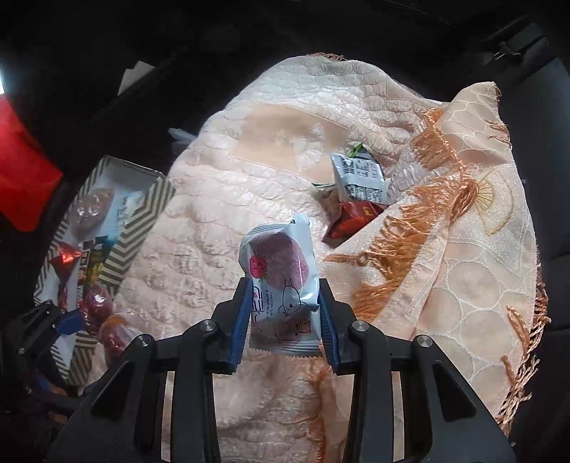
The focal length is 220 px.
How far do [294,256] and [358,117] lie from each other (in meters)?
0.27

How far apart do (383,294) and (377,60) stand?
49.7cm

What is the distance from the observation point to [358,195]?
21.5cm

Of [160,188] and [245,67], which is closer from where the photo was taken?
[160,188]

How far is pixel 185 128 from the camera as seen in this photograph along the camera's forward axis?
1.616ft

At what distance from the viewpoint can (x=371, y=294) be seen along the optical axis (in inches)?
5.95

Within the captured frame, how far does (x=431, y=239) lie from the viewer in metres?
0.13

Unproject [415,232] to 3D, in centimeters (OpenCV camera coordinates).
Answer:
(10.3, 0.0, 14.7)

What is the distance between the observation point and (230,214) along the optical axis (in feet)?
0.71

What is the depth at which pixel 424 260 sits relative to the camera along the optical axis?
0.411 feet

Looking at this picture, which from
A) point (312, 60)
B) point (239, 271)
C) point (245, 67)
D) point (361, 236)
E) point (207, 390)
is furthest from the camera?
point (245, 67)

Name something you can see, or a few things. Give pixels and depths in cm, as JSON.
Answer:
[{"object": "grey-white packet", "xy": [360, 178], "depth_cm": 21.9}, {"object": "red packet", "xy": [353, 221], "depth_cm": 18.9}]

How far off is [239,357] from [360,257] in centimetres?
12.5

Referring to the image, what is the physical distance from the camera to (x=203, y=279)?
0.637 feet

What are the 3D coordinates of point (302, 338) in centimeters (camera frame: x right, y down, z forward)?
(1.1, 5.7, 10.7)

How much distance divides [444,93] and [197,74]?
0.59 m

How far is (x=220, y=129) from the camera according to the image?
0.28 m

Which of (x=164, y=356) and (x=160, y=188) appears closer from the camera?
(x=164, y=356)
